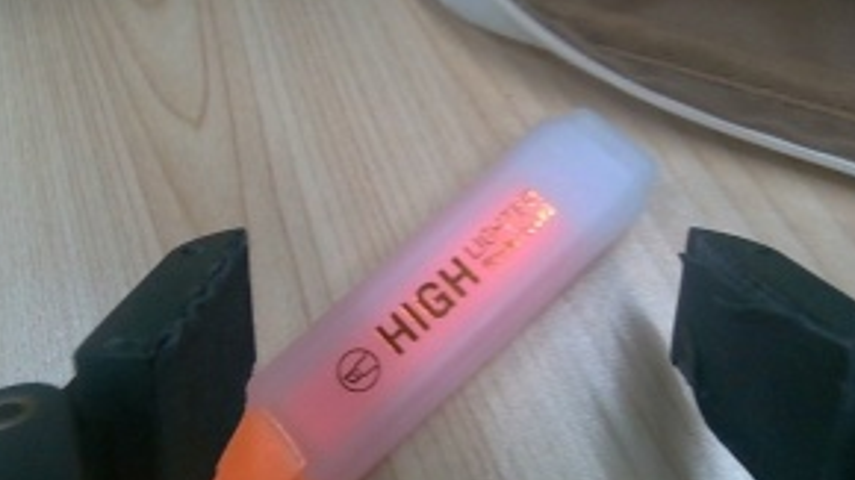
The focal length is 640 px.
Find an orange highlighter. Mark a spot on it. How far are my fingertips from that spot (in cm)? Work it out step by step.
Where the fingertips would meet: pixel (459, 269), depth: about 11.2 cm
Orange highlighter: pixel (402, 340), depth: about 10.6 cm
Ahead = object depth - fingertip depth = 10.6 - 11.2 = -0.6 cm
Right of the fingertips: about -1.0 cm
Down from the fingertips: about 1.1 cm
Straight-line distance = sqrt(ahead^2 + right^2 + down^2) = sqrt((-0.6)^2 + (-1.0)^2 + 1.1^2) = 1.6 cm
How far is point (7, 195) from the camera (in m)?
0.142
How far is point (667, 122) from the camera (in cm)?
13.3
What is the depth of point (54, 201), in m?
0.140
